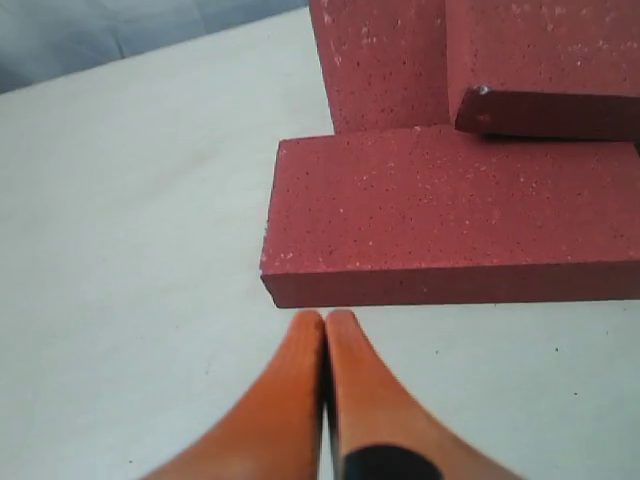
nearer the camera, the point at <247, 421> or the point at <565, 414>: the point at <247, 421>
the point at <122, 65> farther than the point at <515, 29> by: 25.0 centimeters
the point at <314, 464> distance to camera: 6.3 centimeters
distance from the point at <314, 464> to the point at <80, 274>: 37.1 centimeters
